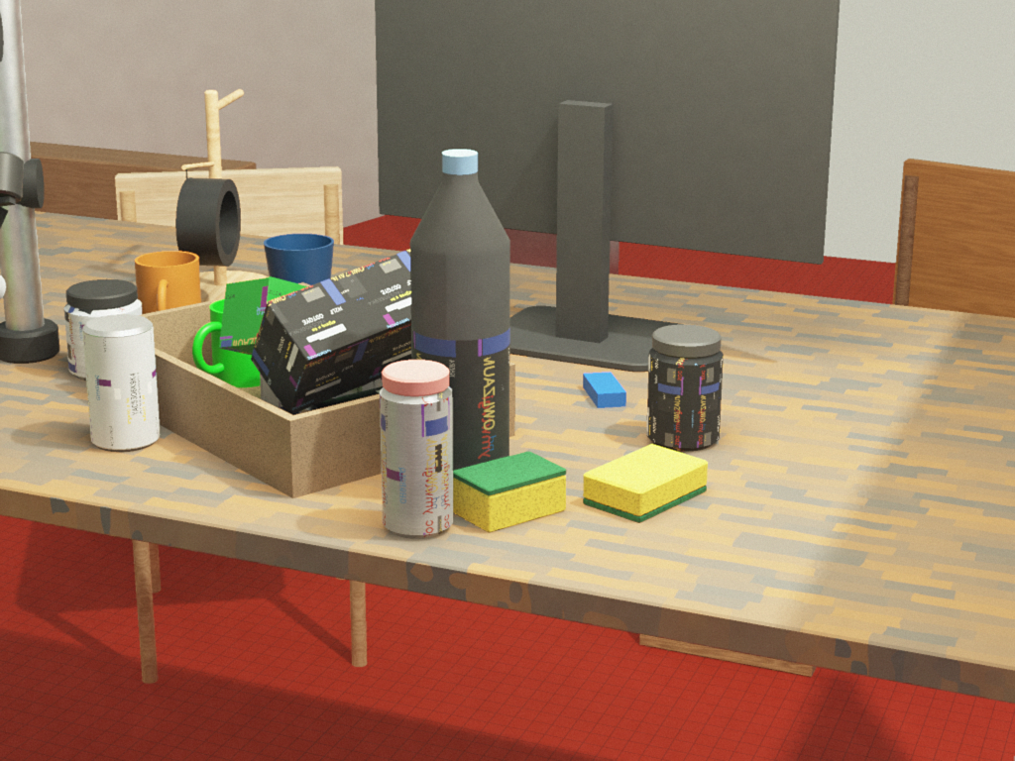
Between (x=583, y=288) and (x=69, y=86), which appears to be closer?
(x=583, y=288)

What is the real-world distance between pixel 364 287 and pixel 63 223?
1080mm

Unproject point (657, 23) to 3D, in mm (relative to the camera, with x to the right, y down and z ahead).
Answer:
(162, -385, 1882)

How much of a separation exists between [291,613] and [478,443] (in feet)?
6.421

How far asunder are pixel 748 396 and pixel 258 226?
1.674 metres

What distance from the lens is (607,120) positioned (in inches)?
75.55

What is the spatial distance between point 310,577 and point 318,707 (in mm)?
543

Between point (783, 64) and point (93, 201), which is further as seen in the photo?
point (93, 201)

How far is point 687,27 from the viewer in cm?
186.9

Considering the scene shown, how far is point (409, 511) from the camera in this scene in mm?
1484

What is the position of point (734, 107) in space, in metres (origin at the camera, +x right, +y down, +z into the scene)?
(0.244, -0.293, 1.873)

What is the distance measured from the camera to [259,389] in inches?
73.11

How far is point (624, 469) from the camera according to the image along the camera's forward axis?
1.570m

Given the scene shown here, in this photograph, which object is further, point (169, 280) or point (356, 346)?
point (169, 280)

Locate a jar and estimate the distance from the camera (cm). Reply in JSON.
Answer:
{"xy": [684, 387], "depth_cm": 167.0}

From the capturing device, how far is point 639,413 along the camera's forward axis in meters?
1.800

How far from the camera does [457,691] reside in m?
3.135

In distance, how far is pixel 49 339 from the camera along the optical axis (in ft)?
6.406
